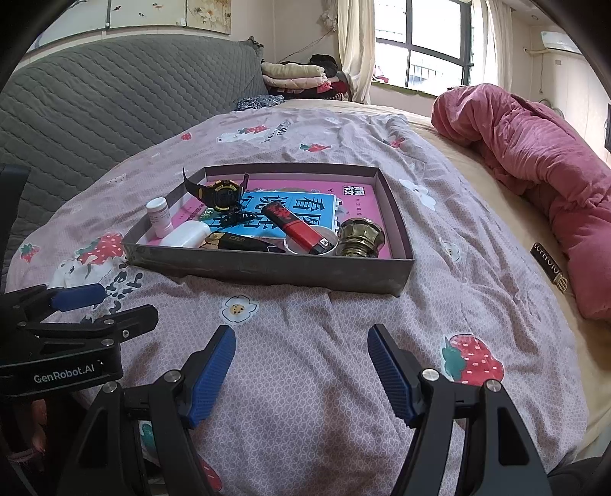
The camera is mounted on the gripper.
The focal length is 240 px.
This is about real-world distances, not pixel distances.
<question>Next, the distance between the spot at (376, 173) and the spot at (230, 172).</question>
<answer>9.6 inches</answer>
<question>Identify whichever of the spot at (230, 172) and the spot at (228, 382) lies farther from the camera.</question>
<answer>the spot at (230, 172)</answer>
<question>Let me know the depth of the spot at (158, 148).</question>
<answer>22.5 inches</answer>
<question>Depth estimate for the spot at (202, 141), please.</question>
<answer>23.0 inches</answer>
<question>The spot at (190, 131) — depth?</question>
<answer>26.6 inches</answer>
